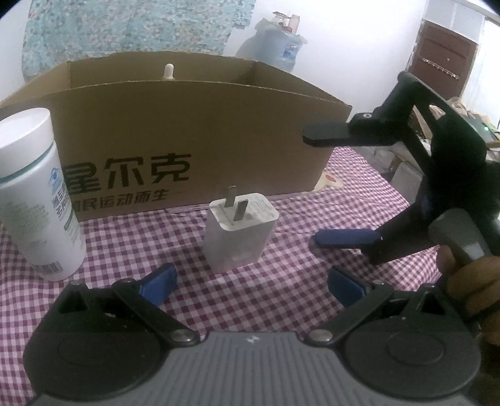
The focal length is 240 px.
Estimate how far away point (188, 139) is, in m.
0.16
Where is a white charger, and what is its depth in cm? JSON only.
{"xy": [238, 231], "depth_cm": 14.1}
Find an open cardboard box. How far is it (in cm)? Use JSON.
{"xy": [187, 124], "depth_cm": 15.0}
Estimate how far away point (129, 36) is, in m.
0.88
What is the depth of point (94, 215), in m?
0.17
